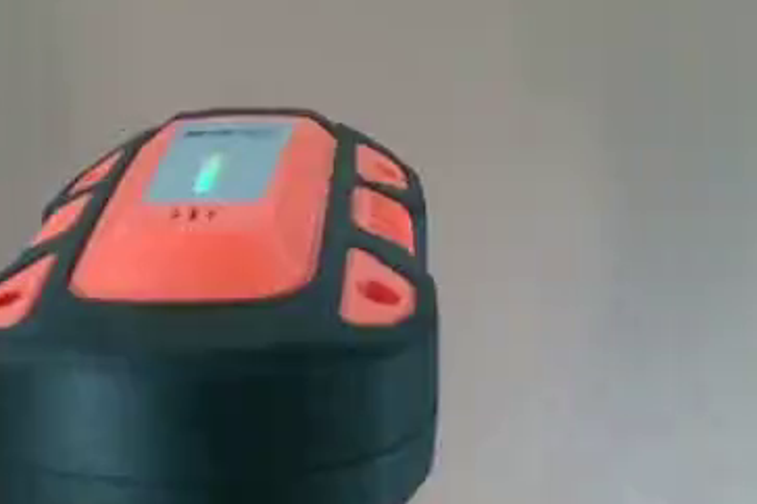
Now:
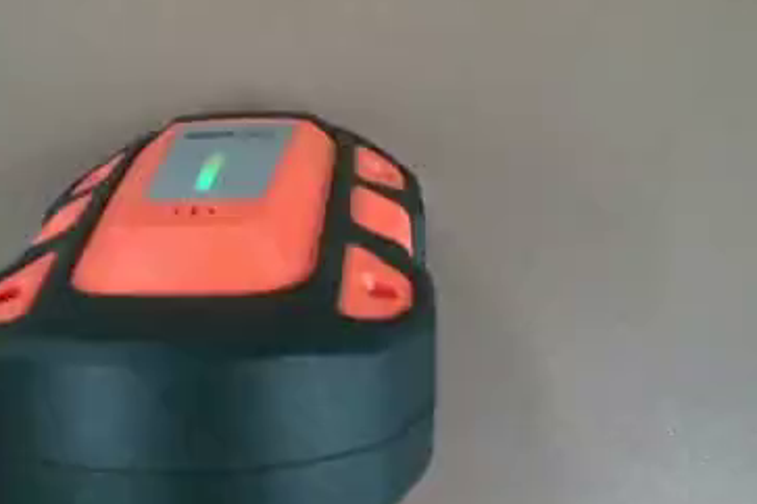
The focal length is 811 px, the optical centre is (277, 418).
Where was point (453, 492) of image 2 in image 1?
hidden
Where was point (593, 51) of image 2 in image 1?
[432, 167]
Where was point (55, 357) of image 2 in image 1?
moved
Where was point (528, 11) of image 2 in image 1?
[395, 146]
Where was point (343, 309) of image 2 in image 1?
moved
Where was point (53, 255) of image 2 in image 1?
on the gripper
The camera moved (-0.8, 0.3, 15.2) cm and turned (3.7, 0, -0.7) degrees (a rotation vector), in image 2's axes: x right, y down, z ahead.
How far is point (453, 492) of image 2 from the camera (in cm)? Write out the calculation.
Same point in image 1: hidden, so can't triangulate
Depth ≈ 19.6 cm
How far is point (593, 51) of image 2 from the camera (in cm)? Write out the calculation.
Same point in image 1: (432, 167)
Lens distortion: small
With the camera's turn undone = (432, 167) rotated by (-3.7, 0, 0.7) degrees = (432, 225)
Shift in y = 225 - 51 = 174 px
Pixels from centre = 225 - 418 = -193 px
Depth = (focal length × move down - pixels from centre × move ahead) / shift = (811 × 0.3 - (-193) × 15.2) / 174 = (243.3 - (-2933.6)) / 174 = 3176.9 / 174 = 18.3 cm
